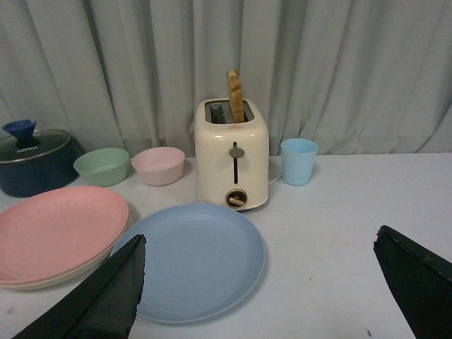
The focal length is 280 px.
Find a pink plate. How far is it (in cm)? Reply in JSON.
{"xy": [61, 231], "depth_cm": 48.9}
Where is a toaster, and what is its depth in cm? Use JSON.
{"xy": [231, 150], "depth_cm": 44.9}
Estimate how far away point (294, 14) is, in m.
0.55
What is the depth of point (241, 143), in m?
0.46
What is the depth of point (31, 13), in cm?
52.5
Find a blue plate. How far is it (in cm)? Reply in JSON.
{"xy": [205, 264], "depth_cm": 41.8}
